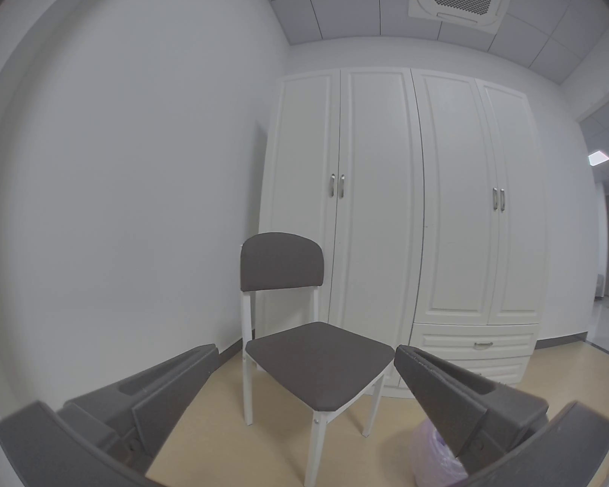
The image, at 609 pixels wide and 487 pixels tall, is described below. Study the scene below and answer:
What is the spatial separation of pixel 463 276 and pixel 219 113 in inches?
57.71

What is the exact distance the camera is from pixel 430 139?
0.77 metres

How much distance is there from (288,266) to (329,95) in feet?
3.08

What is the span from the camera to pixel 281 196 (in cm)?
97.7

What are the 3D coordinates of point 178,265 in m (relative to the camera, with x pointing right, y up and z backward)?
(-0.547, -0.090, -0.756)

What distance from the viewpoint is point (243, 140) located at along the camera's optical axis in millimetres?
1138

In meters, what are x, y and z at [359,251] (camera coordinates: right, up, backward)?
(0.250, -0.034, -0.864)

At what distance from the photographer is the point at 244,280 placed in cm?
59.7

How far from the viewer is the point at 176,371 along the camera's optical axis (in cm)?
5.9

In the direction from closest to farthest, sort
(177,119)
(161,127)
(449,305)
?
(161,127), (177,119), (449,305)

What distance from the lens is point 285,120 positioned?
0.98m

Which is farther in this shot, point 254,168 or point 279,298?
point 254,168

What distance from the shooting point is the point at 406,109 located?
80.3 centimetres

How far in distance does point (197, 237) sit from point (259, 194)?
643 millimetres

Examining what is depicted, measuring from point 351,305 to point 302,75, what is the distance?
1322mm

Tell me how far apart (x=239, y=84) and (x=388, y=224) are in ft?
4.02

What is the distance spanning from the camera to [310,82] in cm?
94.7

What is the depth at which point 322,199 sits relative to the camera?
916 mm

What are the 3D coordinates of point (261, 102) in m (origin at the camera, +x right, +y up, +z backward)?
(-0.323, 1.073, -1.280)

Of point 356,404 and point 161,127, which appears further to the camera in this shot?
point 356,404

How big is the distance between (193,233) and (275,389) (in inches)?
35.16

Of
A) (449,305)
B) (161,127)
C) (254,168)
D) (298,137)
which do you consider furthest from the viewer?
(254,168)

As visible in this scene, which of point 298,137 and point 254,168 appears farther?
point 254,168
